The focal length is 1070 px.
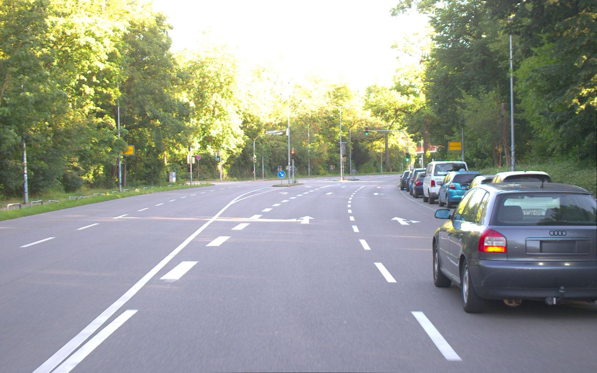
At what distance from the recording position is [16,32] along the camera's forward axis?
46.7 meters

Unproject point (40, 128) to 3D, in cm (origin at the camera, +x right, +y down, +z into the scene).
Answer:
(-1237, -262, 5153)

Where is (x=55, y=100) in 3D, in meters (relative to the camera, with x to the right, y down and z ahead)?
(-11.86, -4.01, 52.32)

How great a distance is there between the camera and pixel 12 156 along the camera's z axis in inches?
1961

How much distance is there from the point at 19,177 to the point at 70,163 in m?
9.41

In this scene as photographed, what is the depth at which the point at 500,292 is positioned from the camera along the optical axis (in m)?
10.2

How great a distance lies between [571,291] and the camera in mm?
10042

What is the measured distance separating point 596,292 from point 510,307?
817mm

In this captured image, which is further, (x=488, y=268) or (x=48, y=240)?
(x=48, y=240)

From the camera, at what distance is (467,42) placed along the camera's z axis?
72.1 meters

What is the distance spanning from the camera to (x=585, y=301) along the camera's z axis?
32.4 ft

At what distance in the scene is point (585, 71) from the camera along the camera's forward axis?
30962 millimetres

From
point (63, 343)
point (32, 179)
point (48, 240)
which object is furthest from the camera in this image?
point (32, 179)

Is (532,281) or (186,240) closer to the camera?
(532,281)

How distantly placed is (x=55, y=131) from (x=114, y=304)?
4166 centimetres

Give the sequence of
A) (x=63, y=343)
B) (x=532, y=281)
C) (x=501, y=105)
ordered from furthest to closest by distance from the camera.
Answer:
1. (x=501, y=105)
2. (x=532, y=281)
3. (x=63, y=343)

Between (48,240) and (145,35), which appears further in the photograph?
(145,35)

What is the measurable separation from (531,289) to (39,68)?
134 feet

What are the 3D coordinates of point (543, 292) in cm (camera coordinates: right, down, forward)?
(232, 102, 1001)

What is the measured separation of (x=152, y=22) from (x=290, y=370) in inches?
2898

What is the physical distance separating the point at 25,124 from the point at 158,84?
3422cm

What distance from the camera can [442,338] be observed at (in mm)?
9719

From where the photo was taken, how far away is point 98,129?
6959cm
